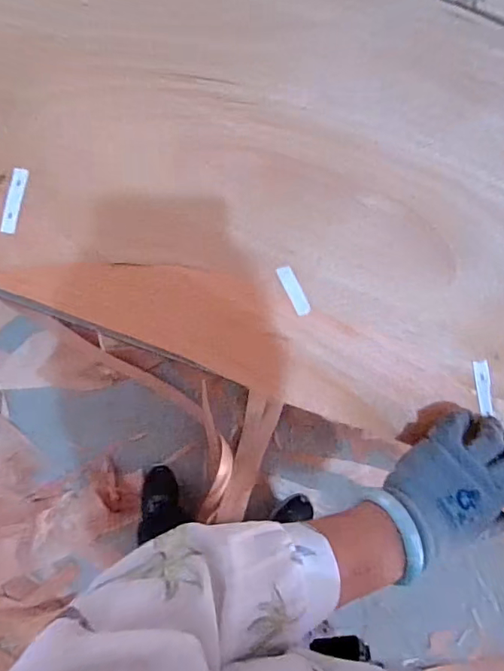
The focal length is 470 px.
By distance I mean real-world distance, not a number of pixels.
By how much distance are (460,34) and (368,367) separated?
1.111 ft

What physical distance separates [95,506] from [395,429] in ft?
3.047

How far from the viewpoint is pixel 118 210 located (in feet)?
1.466

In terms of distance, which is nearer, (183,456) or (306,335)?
(306,335)

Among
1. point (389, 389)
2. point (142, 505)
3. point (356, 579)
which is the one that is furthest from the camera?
point (142, 505)

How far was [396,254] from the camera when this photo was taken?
43.5 cm

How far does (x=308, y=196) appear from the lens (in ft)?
1.447

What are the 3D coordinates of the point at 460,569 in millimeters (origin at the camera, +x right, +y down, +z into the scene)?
(518, 579, 1160)

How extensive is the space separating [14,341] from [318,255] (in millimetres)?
1027

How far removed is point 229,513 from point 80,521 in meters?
0.360

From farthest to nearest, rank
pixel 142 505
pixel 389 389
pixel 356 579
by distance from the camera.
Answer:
1. pixel 142 505
2. pixel 389 389
3. pixel 356 579

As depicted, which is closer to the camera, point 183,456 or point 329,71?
point 329,71

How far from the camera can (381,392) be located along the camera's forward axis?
1.379 feet

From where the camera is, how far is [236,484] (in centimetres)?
113.2

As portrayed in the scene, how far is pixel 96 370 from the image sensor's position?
1198mm

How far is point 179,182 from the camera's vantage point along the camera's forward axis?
1.460 feet

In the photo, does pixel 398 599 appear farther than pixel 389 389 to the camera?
Yes

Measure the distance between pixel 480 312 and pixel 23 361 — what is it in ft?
3.641

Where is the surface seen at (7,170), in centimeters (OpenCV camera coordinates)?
(-23.1, -15.6, 45.0)

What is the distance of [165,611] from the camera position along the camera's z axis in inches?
8.97

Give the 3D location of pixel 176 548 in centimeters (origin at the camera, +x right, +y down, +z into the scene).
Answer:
(-4.1, 11.6, 25.8)

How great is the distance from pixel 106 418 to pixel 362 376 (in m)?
0.899

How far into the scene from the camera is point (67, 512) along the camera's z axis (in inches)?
44.89
